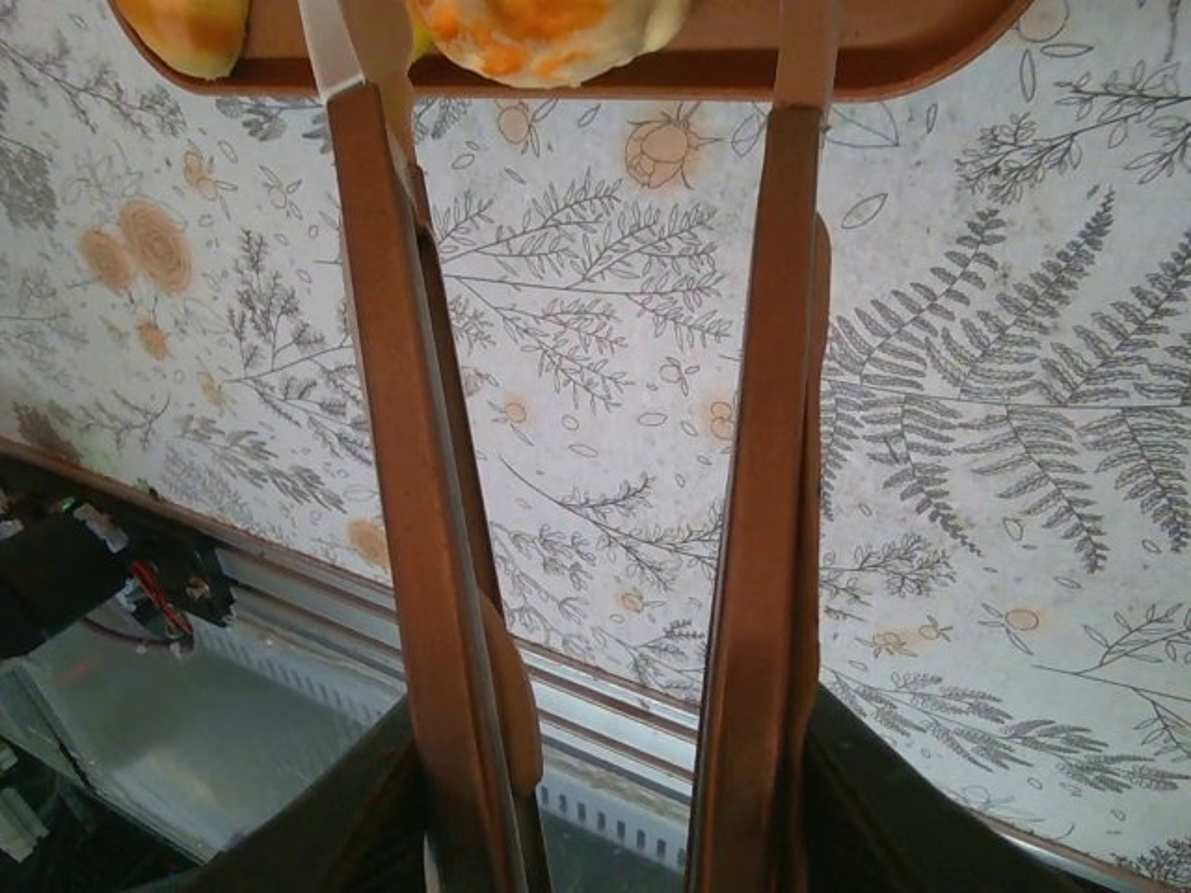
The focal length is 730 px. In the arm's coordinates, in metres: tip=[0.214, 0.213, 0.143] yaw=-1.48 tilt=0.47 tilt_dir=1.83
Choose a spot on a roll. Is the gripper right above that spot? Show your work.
Roll: pixel (549, 34)
Where the gripper would land: (613, 695)
Offset right in the picture ≈ -0.054 m
Offset up in the picture ≈ 0.075 m
Picture right, in the arm's axes = (cos(yaw), sin(yaw)) = (cos(-1.48), sin(-1.48)) = (0.091, -0.996)
Picture up, in the arm's axes = (-sin(yaw), cos(yaw)) = (0.996, 0.091)
Move = offset right × picture right + offset up × picture up = -0.054 × (0.091, -0.996) + 0.075 × (0.996, 0.091) = (0.070, 0.061) m
Goal = tip + move = (0.214, 0.213) + (0.070, 0.061) = (0.284, 0.274) m
Distance to move = √(0.070² + 0.061²) = 0.093 m
Lined up (within 0.02 m)? 0.093 ≥ 0.02, so no
